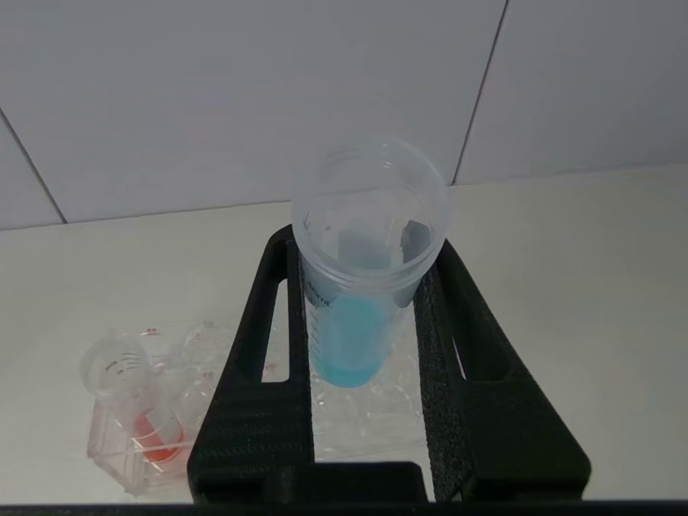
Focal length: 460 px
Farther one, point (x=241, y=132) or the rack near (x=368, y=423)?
Point (x=241, y=132).

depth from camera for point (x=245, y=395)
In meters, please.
~0.077 meters.

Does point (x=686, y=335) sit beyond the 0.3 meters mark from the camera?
Yes.

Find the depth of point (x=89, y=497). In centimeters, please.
~29.8 centimeters.

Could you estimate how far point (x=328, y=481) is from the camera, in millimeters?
~62 millimeters.

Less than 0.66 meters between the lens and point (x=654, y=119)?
Yes.

